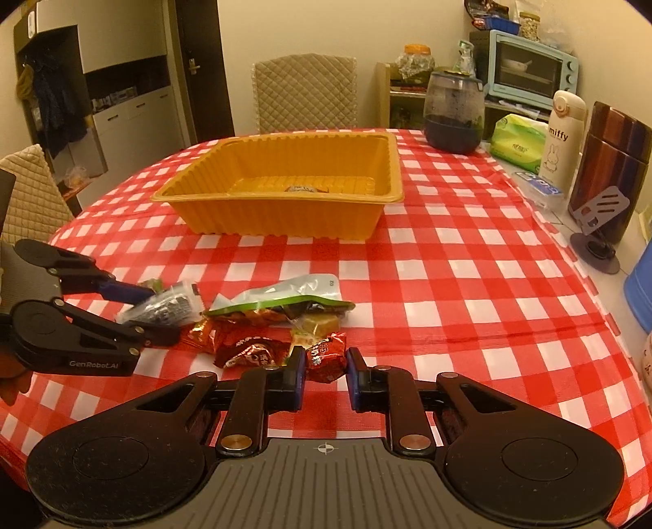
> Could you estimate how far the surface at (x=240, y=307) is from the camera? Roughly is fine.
Estimated at 9 inches.
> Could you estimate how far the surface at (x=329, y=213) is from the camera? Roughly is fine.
Estimated at 11 inches.
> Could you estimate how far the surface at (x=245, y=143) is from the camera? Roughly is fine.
Estimated at 17 inches.
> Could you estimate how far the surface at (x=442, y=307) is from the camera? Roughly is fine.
Estimated at 10 inches.
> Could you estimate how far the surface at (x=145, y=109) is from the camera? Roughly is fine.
Estimated at 81 inches.
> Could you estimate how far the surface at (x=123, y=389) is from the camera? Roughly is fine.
Estimated at 8 inches.
